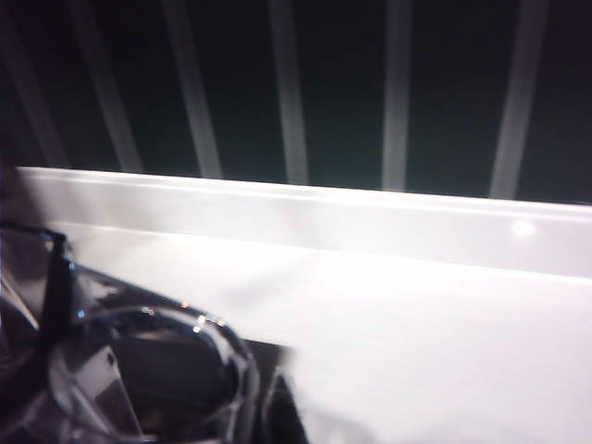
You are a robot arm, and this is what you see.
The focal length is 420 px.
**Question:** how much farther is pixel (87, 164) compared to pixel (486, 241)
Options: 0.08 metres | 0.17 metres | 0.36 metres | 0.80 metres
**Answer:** 0.08 metres

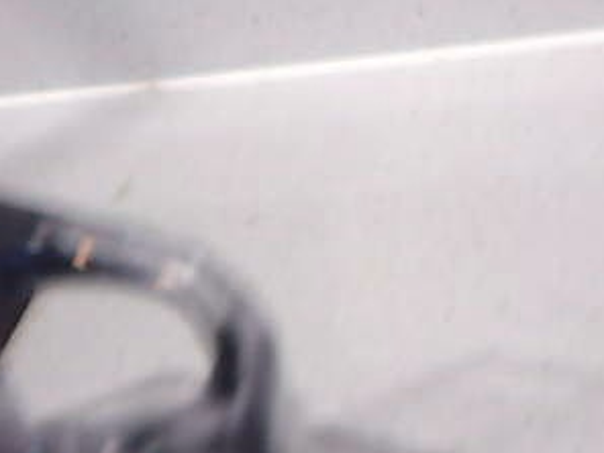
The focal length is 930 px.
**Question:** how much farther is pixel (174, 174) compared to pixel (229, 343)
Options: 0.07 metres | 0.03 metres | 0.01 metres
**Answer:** 0.07 metres

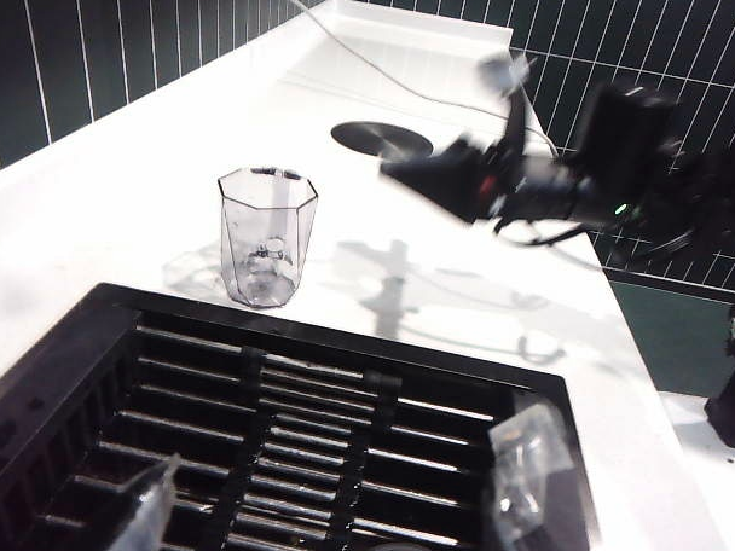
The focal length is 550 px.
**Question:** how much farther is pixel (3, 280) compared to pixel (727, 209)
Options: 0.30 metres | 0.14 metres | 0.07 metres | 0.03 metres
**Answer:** 0.07 metres

